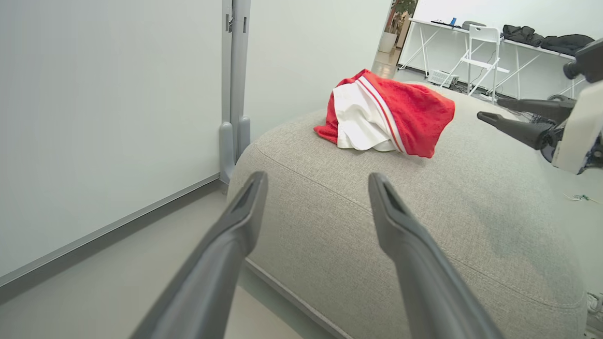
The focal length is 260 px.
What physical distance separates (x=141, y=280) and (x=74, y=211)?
18.7 cm

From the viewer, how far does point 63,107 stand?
15.44 inches

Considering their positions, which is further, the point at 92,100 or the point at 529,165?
the point at 529,165

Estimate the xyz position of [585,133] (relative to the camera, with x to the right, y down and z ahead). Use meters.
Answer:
(0.254, -0.032, 0.204)

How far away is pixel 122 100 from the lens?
46.1 centimetres

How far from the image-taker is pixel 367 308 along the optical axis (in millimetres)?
348

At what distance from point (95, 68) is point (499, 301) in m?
0.653

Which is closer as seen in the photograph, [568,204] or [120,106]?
[120,106]

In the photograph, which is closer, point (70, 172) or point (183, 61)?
point (70, 172)

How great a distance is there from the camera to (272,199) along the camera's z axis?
39.6cm

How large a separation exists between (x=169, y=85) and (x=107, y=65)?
11.6cm

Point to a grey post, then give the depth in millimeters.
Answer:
[234, 65], 640 millimeters

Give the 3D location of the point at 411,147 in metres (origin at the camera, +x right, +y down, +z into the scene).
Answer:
(0.173, -0.035, 0.391)

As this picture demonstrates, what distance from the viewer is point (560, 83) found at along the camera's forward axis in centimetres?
250.2

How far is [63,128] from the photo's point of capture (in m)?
0.404

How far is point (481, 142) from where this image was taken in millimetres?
524

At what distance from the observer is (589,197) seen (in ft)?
4.123

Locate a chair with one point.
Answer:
(483, 45)

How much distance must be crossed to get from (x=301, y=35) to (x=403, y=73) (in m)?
3.423
